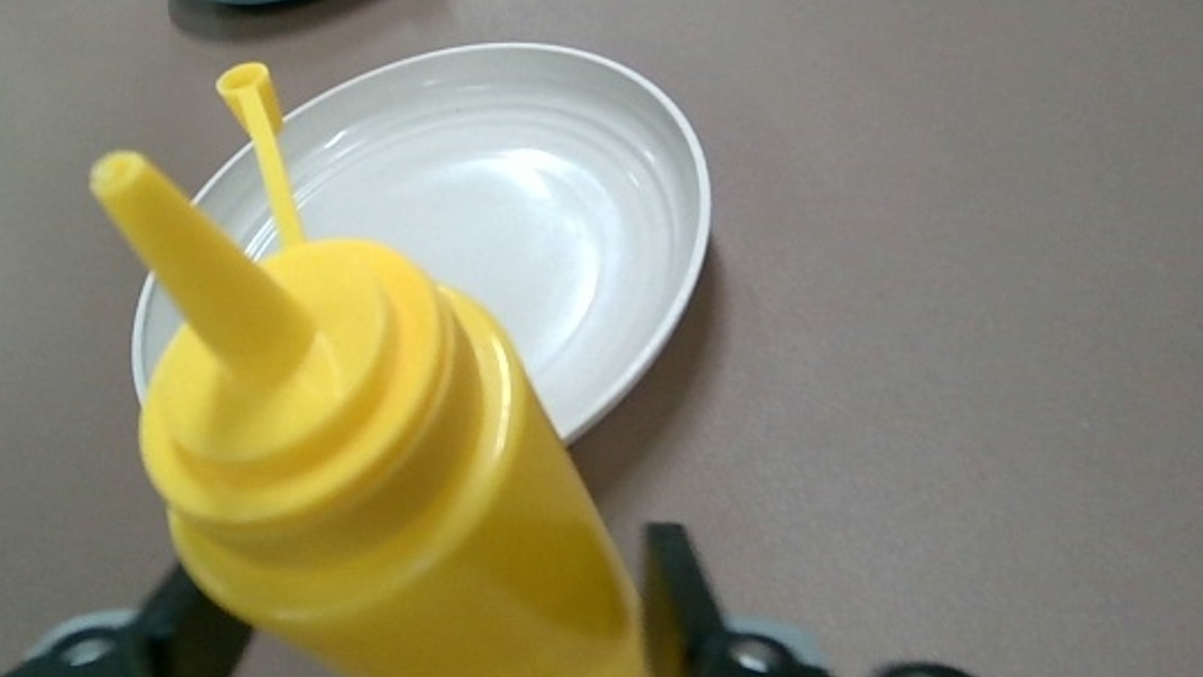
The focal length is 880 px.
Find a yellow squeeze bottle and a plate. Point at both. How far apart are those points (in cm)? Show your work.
Yellow squeeze bottle: at (362, 471), depth: about 8.7 cm
Plate: at (530, 171), depth: about 32.8 cm
Gap in the image plane: about 5.3 cm
Depth gap = 32.8 - 8.7 = 24.1 cm
Distance = sqrt(gap in the image plane^2 + depth gap^2) = sqrt(5.3^2 + 24.1^2) = 24.7 cm
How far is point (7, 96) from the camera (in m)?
0.503
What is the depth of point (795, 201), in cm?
29.1
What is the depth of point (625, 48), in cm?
37.3
